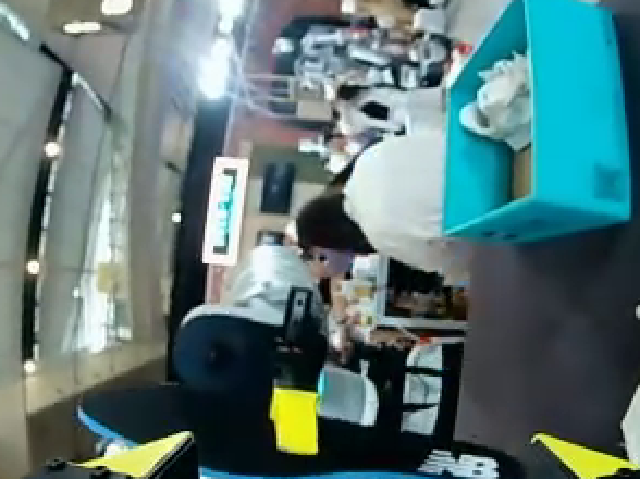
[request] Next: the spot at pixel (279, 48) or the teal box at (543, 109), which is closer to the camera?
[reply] the teal box at (543, 109)
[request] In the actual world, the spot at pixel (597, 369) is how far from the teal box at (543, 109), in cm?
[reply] 32.9 centimeters
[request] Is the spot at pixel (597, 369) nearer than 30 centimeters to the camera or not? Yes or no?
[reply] no
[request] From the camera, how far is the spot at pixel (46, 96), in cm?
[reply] 529.6 centimeters
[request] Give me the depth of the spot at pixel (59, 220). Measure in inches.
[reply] 221.7 inches
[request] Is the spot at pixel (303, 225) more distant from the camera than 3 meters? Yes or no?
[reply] no
